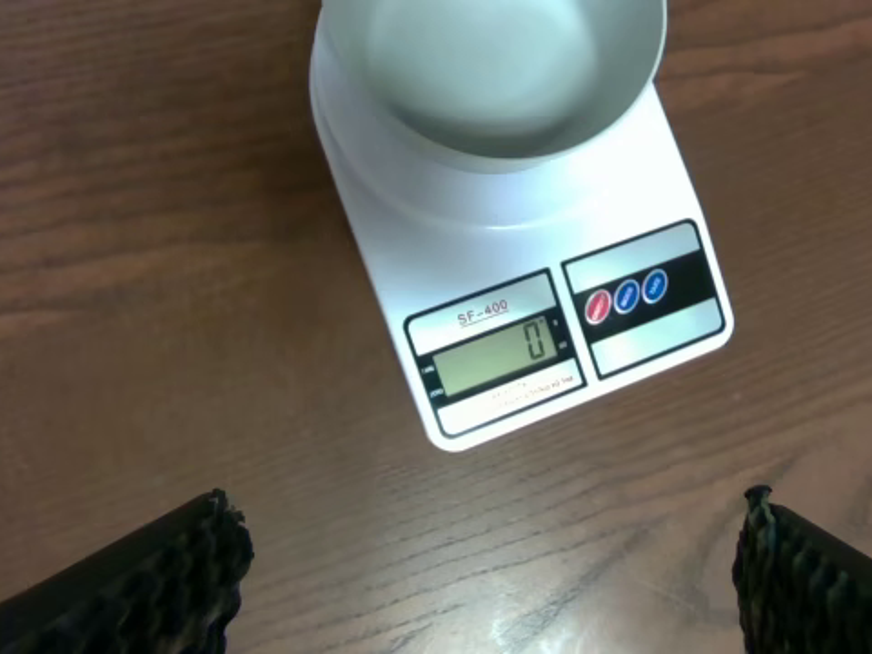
Query: What distance is the display near (475, 364) from the camera at? Use mm.
Result: From where the picture was taken, the display near (475, 364) is about 253 mm away.
Query: Need the left-right offset of the scale near (542, 266) wrt the fingertips. Use mm.
Result: The lateral move that lines the hand up with the scale near (542, 266) is 20 mm right.
Query: how much further does the gripper need to advance to be level with the scale near (542, 266)
Use mm.
Result: Moving straight along its axis, the tool tip reaches the level of the scale near (542, 266) after 173 mm.
